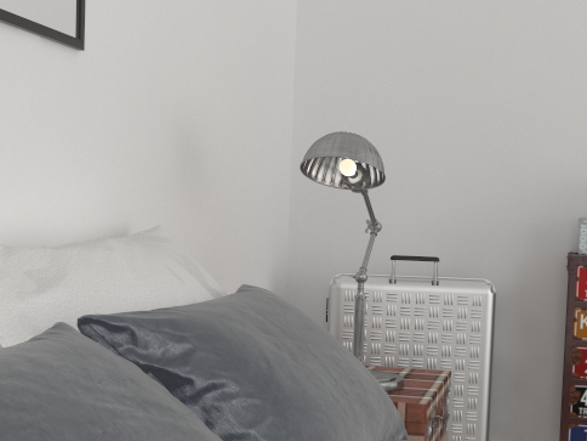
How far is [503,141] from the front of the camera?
3.99 meters

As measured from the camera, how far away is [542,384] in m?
3.95

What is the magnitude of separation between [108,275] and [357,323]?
1.29 m

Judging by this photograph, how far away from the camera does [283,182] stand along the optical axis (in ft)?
13.4

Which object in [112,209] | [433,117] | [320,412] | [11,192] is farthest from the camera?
[433,117]

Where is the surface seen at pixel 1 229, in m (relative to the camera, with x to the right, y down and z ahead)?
(-0.54, 0.02, 2.07)

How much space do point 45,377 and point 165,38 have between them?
1780 millimetres

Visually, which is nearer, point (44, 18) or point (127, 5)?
point (44, 18)

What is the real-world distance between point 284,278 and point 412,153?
0.69 metres

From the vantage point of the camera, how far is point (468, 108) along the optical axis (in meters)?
4.02

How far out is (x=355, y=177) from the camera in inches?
115

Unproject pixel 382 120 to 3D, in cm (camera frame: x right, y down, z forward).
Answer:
(34, -38, 410)

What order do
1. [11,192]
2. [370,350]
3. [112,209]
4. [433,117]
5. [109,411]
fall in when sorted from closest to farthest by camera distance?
1. [109,411]
2. [11,192]
3. [112,209]
4. [370,350]
5. [433,117]

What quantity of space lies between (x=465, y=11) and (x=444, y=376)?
58.1 inches

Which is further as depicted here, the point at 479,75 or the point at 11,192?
the point at 479,75

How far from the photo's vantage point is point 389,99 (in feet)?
13.4

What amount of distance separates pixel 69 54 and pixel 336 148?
73 centimetres

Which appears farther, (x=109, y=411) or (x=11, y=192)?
(x=11, y=192)

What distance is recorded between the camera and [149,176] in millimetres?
2778

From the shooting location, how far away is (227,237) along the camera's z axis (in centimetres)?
343

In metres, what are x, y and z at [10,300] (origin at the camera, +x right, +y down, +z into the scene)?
(-0.43, 0.12, 1.69)

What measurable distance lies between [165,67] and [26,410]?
6.13ft

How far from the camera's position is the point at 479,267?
13.2 ft
